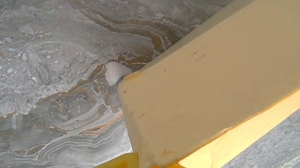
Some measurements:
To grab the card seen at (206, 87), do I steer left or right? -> Right.
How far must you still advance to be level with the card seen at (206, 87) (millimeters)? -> 14 mm.
